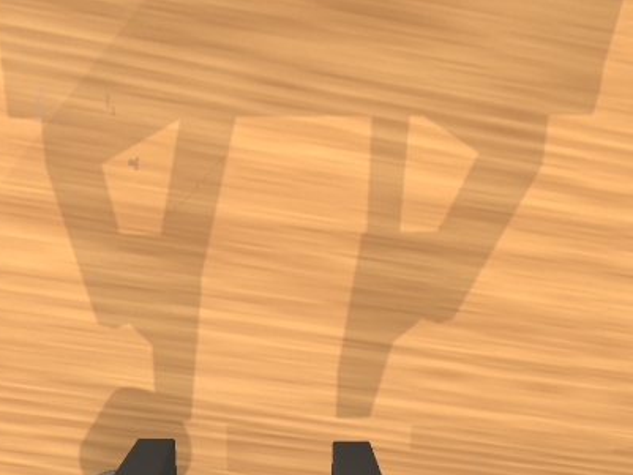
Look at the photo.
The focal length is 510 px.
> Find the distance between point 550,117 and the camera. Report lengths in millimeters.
Its depth is about 116 mm.
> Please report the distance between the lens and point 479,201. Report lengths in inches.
The depth is 4.7 in.
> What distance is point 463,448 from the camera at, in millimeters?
About 133 mm.
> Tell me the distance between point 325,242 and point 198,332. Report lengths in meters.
Looks like 0.038 m.
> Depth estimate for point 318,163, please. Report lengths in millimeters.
It's roughly 116 mm from the lens.
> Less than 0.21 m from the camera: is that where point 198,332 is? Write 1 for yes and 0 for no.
1
